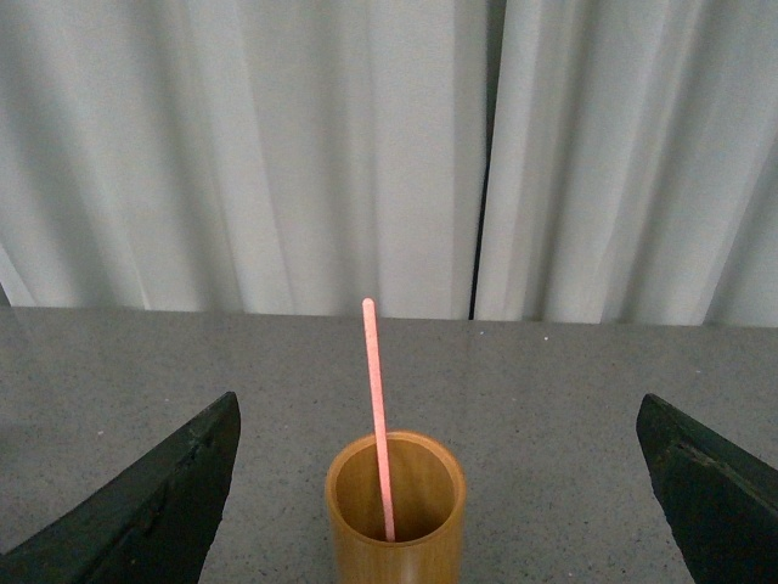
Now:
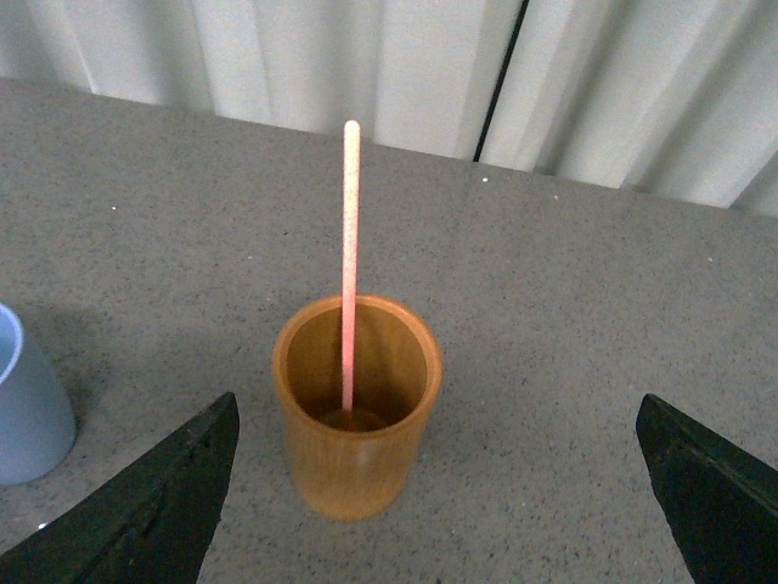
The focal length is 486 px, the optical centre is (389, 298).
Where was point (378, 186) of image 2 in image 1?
[390, 351]
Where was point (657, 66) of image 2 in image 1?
[598, 224]
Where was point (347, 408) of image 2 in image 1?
[390, 537]
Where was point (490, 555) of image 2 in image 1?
out of view
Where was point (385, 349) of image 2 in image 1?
[416, 479]
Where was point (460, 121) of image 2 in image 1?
[451, 288]
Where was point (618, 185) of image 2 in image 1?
[598, 320]
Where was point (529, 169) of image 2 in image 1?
[518, 319]
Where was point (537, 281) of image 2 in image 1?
[544, 413]
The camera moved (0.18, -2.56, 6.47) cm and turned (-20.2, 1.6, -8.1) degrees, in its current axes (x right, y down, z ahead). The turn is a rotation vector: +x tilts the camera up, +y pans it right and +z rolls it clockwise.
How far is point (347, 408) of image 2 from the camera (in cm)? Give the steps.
Same point in image 1: (390, 537)
Lens distortion: small
Corrected for the turn = (390, 537) rotated by (20.2, -1.6, 8.1) degrees = (358, 347)
Parallax in y = 347 - 408 = -61 px
Pixels from centre = 347 - 298 = 49 px
Depth = (focal length * move down - pixels from centre * move ahead) / parallax = (486 * (-2.56) - 49 * 6.47) / (-61) = (-1244.16 - 317.03) / (-61) = -1561.19 / (-61) = 25.6 cm
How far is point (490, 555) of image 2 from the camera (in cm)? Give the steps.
Same point in image 1: out of view, so can't triangulate
Depth by eye ~ 29.8 cm
